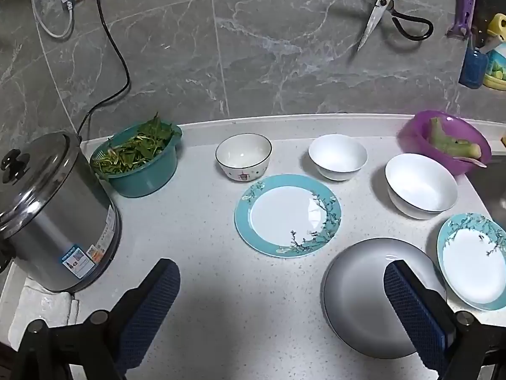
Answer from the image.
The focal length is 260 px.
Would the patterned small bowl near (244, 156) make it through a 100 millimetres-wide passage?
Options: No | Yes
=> No
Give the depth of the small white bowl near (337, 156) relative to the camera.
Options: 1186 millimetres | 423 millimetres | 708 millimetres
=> 708 millimetres
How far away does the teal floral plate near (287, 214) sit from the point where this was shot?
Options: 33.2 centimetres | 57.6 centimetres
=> 57.6 centimetres
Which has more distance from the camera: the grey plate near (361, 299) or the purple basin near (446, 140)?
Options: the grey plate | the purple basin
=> the purple basin
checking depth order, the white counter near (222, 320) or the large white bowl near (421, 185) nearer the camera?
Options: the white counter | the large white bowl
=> the white counter
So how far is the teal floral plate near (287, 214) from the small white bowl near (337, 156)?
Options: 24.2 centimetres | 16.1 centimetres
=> 24.2 centimetres
